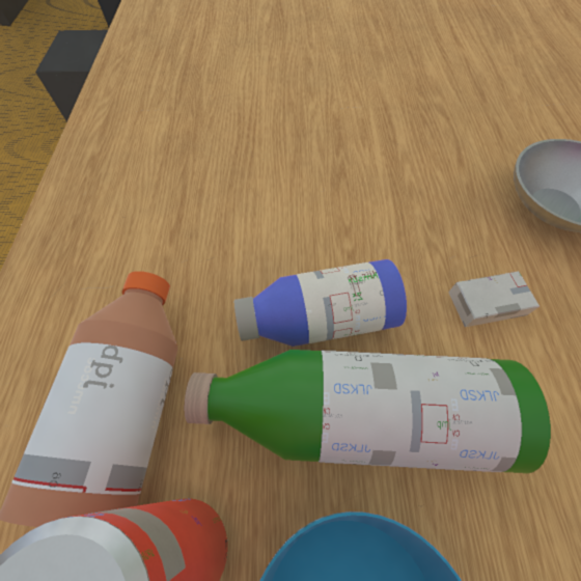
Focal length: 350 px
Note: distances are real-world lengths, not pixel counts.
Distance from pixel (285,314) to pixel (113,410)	0.11 meters
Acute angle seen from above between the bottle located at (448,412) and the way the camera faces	86°
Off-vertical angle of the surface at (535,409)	85°
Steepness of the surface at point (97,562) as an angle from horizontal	0°
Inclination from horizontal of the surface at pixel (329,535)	0°
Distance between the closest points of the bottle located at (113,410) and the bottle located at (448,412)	0.02 meters
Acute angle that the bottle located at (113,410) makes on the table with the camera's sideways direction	84°
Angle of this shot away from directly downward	29°
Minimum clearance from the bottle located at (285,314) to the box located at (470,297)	0.06 meters
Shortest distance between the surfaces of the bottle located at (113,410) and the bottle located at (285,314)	0.04 meters
